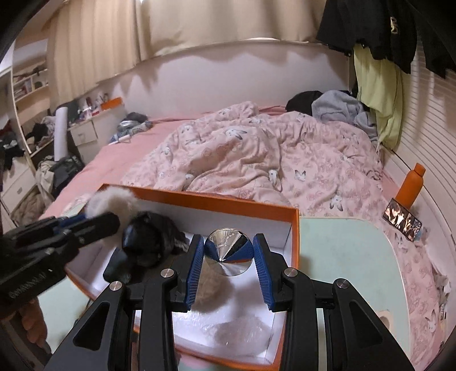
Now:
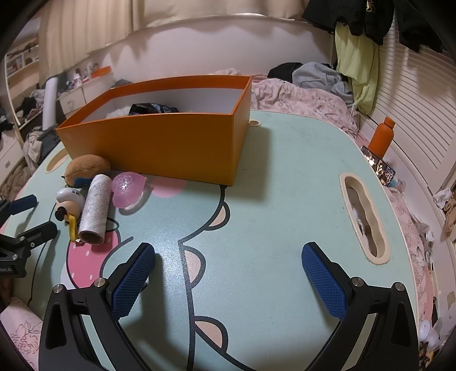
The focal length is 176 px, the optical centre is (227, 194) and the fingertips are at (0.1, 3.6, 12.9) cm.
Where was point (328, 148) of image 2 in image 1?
[368, 274]
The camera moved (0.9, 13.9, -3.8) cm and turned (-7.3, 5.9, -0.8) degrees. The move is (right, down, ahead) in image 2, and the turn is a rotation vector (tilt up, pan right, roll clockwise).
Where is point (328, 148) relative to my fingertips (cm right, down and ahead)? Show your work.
Same point in image 1: (368, 274)
Lens distortion: too large to triangulate
Depth ≈ 20.6 cm
Right of the camera ≈ 13.8 cm
Down from the camera ≈ -6.3 cm
Offset = (right, down, depth) - fingertips = (13.8, -6.3, 20.6) - (0.1, 3.6, 12.9) = (13.7, -9.9, 7.7) cm
Would closing now pinch that exact spot? no
